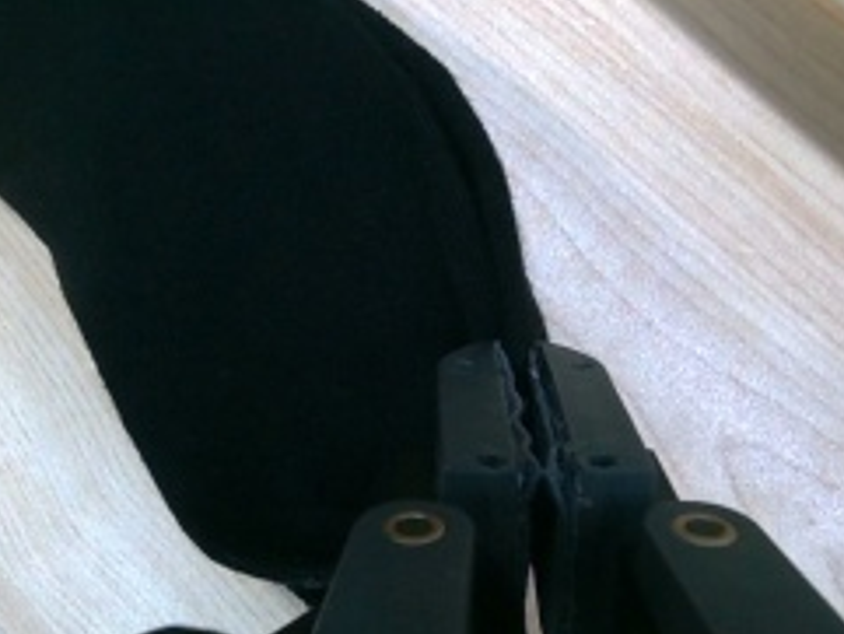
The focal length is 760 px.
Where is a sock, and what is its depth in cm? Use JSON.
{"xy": [236, 201], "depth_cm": 15.0}
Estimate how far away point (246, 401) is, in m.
0.143
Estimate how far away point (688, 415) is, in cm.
14.5
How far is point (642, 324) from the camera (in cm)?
14.8
